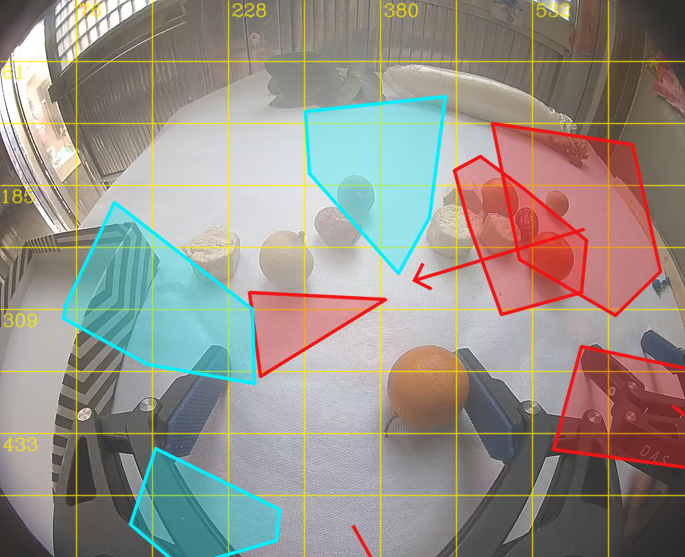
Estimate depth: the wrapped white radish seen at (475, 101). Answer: Approximately 267 mm.
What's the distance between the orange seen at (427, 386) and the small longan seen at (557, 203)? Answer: It's about 209 mm.
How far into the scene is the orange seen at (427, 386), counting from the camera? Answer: 78 mm, roughly.
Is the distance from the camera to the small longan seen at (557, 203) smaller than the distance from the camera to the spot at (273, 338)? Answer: No
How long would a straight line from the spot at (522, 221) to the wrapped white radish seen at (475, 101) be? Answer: roughly 246 mm
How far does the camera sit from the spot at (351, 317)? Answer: It's roughly 123 mm from the lens.
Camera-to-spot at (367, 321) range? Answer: It's 122 mm away.
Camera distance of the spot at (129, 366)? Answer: About 103 mm from the camera.
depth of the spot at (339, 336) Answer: 118 mm from the camera.
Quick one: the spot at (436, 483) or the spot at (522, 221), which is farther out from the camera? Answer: The spot at (522, 221) is farther.
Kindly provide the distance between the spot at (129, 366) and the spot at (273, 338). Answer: I'd say 86 mm.
